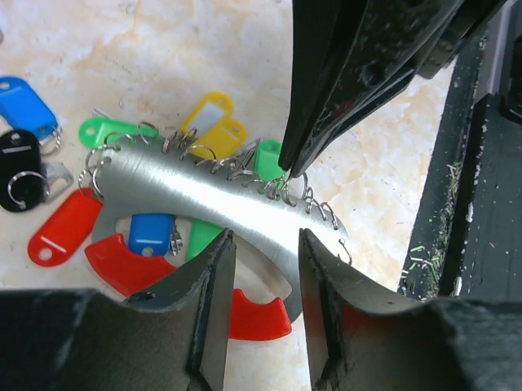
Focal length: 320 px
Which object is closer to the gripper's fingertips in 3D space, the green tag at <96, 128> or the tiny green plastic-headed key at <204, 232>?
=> The tiny green plastic-headed key.
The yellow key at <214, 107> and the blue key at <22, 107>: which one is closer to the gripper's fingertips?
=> The yellow key.
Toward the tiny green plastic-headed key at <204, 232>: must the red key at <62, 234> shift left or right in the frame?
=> Right.
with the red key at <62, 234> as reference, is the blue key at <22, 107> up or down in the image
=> Up.
